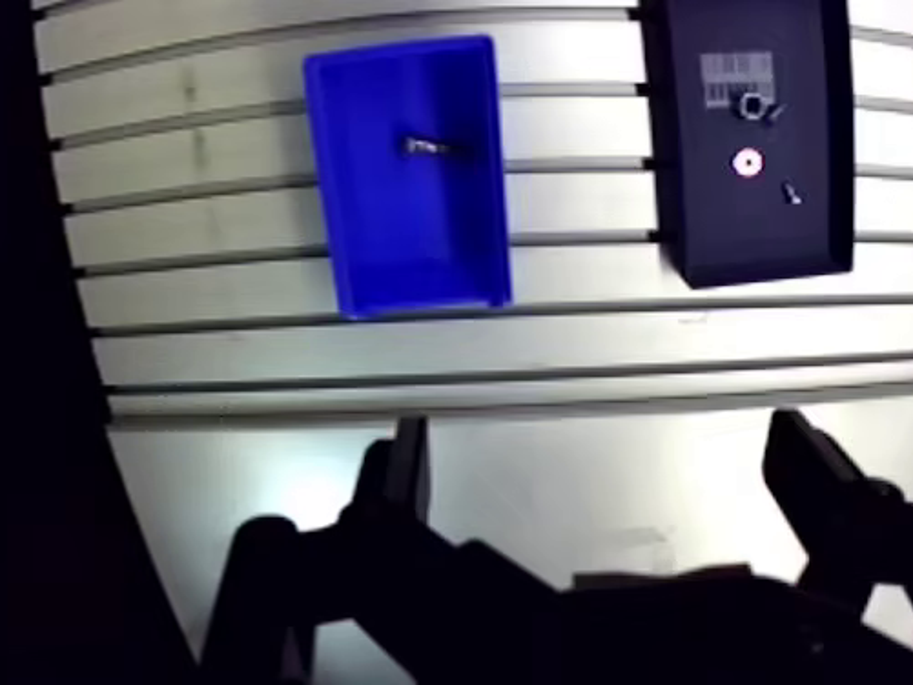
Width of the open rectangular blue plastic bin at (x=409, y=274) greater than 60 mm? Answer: yes
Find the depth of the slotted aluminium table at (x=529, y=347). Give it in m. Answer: That's 0.494 m.
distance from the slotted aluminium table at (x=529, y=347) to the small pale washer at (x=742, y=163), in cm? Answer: I'd say 19.6 cm.
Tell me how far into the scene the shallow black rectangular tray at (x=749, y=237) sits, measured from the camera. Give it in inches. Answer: Roughly 17.8 in from the viewpoint.
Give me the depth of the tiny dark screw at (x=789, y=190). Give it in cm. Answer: I'd estimate 43.4 cm.
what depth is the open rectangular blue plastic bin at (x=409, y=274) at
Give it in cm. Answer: Somewhere near 45.5 cm.
